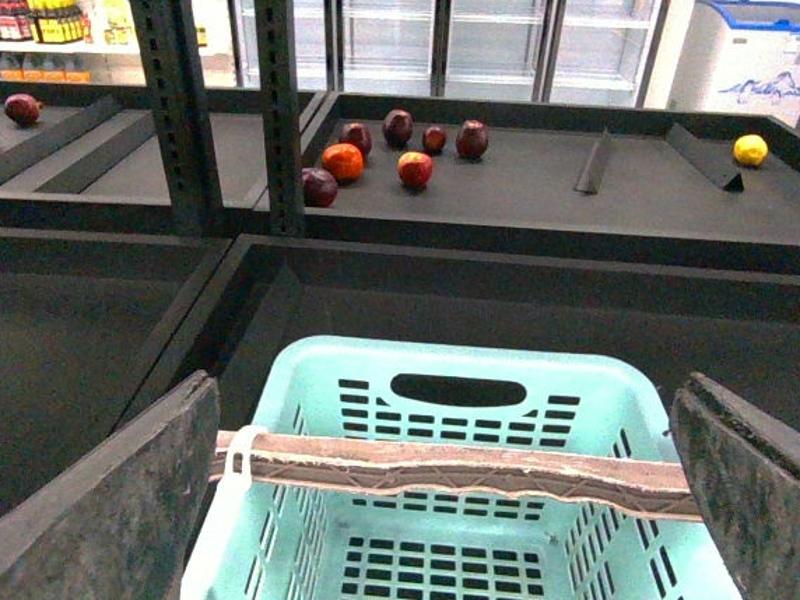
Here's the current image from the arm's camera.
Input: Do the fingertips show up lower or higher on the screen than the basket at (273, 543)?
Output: In the picture, the fingertips appear higher than the basket at (273, 543).
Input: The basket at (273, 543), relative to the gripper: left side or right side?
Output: Left, as far as I can tell.
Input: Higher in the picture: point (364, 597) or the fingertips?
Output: In the picture, the fingertips appear higher than point (364, 597).
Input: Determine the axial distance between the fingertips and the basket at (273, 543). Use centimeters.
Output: About 14.5 centimeters along the axis.
